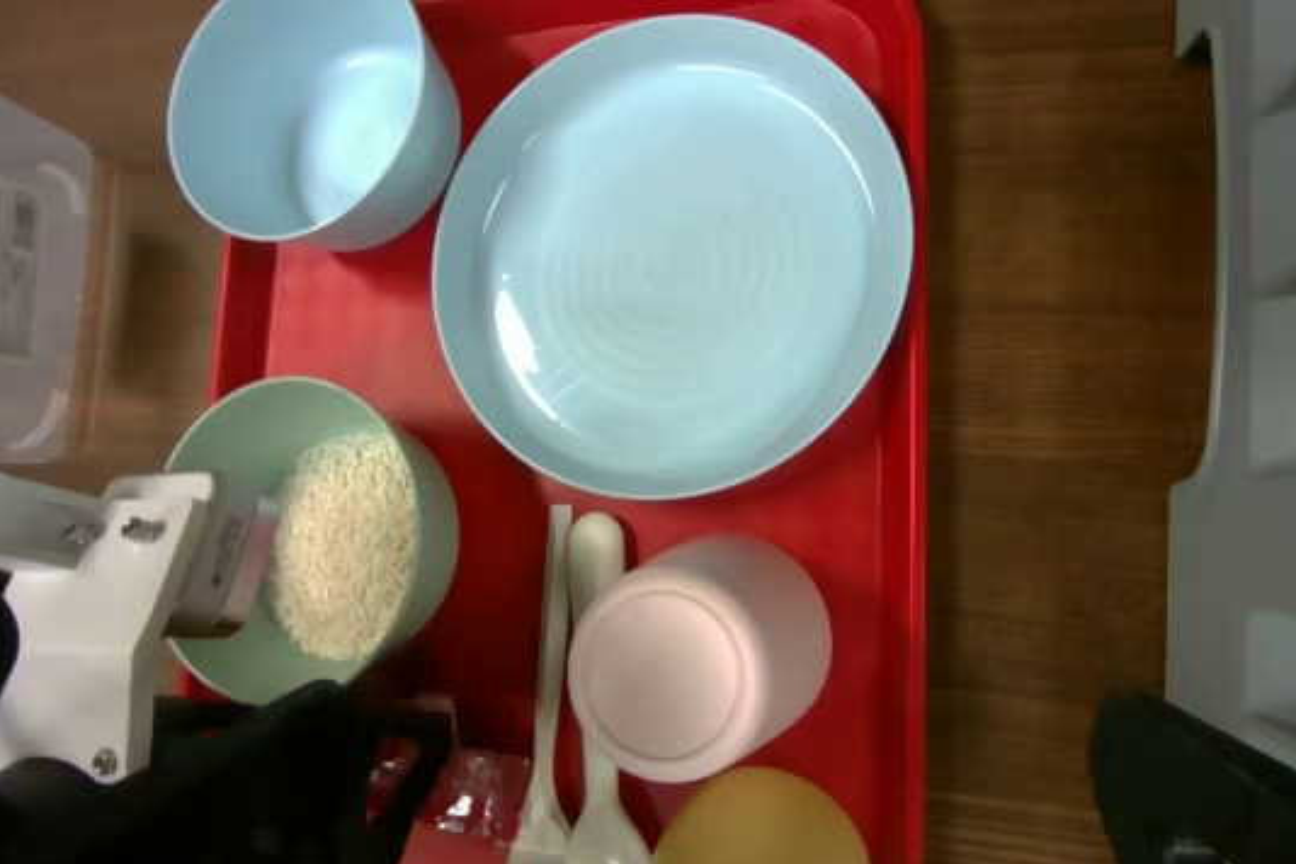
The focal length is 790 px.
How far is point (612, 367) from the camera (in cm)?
31.1
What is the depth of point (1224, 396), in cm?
23.0
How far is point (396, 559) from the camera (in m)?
0.31
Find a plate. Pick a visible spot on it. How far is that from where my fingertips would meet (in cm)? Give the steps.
Where the fingertips would meet: pixel (726, 723), depth ~ 9.5 cm
Plate: pixel (673, 251), depth ~ 31.1 cm
Forward = object depth - fingertip depth = 31.1 - 9.5 = 21.6 cm
Right of the fingertips ~ -2.1 cm
Down from the fingertips ~ -10.7 cm
Distance = sqrt(forward**2 + right**2 + down**2) = sqrt(21.6**2 + (-2.1)**2 + (-10.7)**2) = 24.2 cm
